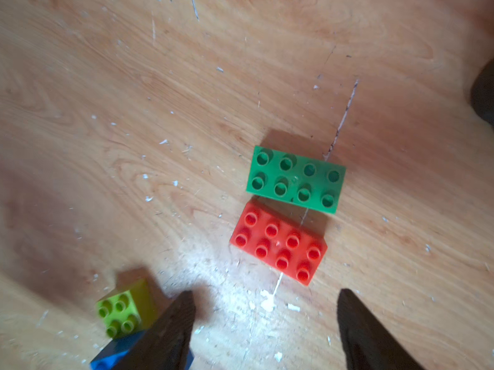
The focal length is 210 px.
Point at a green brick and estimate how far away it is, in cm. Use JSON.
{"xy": [296, 179], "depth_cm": 14.7}
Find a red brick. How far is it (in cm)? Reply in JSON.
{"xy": [278, 248], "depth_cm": 15.1}
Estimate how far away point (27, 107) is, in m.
0.188
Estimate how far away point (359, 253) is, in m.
0.165
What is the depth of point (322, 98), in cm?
15.8
